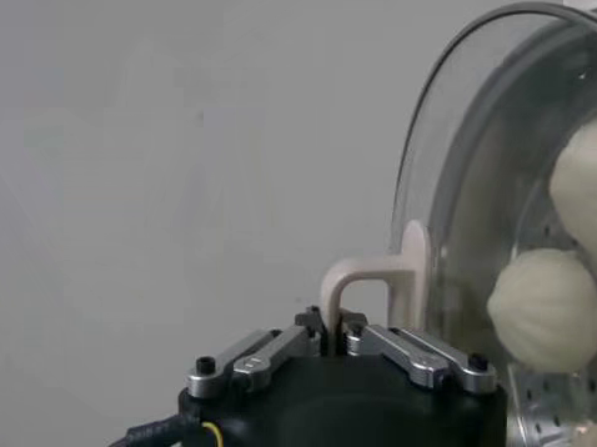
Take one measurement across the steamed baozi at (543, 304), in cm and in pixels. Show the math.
Real span ≈ 7.5 cm
Edges: (543, 249), (543, 371)
Apparent span = 371 − 249 = 122 px
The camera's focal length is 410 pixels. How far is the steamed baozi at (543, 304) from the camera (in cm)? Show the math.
Depth = focal length × real span / apparent span = 410 × 7.5 / 122 = 25.2 cm
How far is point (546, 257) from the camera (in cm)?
25.6
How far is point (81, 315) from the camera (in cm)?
54.6
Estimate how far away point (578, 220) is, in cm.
19.9
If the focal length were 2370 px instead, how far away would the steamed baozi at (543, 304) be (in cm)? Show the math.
Depth = focal length × real span / apparent span = 2370 × 7.5 / 122 = 145.7 cm
